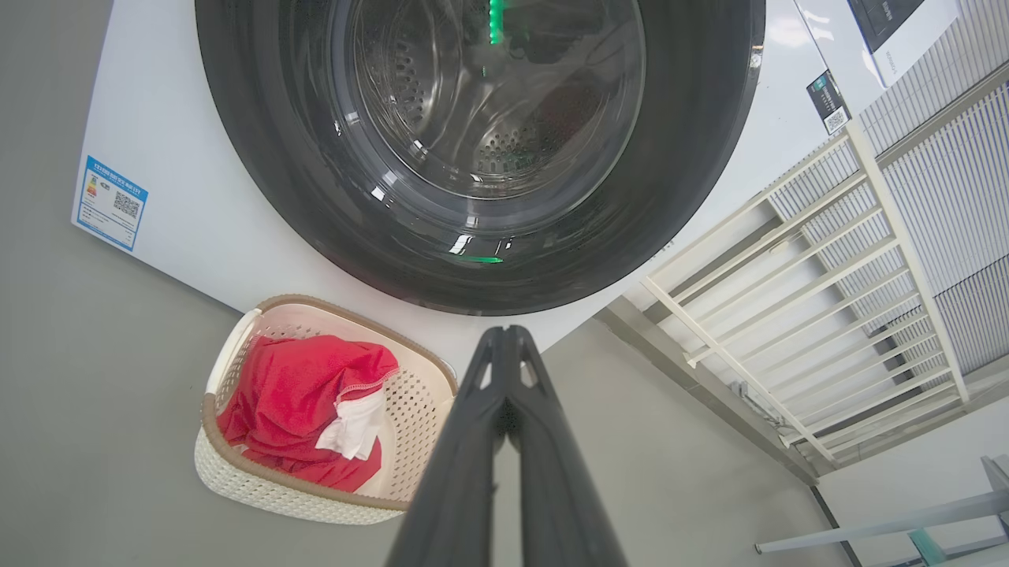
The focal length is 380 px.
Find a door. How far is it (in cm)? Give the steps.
Location: (670, 198)
Edges: (240, 158), (729, 158)
Size in the image = 729 − 240 = 489 px
True size ≈ 47.5 cm
Distance from the camera = focal length × true size ÷ size in the image = 380 × 47.5 ÷ 489 = 36.9 cm
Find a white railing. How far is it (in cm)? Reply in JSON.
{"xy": [823, 283], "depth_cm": 149.9}
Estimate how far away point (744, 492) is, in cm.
146.1
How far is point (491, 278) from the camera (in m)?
0.452
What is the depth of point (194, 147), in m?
0.392
